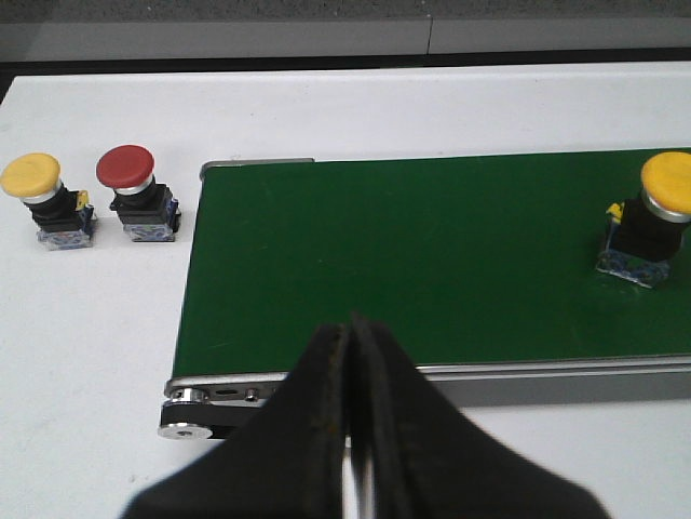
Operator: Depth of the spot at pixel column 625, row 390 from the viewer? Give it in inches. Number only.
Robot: 13.3
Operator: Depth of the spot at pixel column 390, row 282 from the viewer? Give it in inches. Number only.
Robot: 12.4
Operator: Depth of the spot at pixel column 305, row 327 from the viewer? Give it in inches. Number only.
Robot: 11.8
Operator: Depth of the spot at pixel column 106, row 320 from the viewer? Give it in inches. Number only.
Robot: 14.9
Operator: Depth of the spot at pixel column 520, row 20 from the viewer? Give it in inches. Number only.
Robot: 19.5
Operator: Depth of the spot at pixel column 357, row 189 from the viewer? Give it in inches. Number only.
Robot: 14.0
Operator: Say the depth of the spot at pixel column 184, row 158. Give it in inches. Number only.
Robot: 18.3
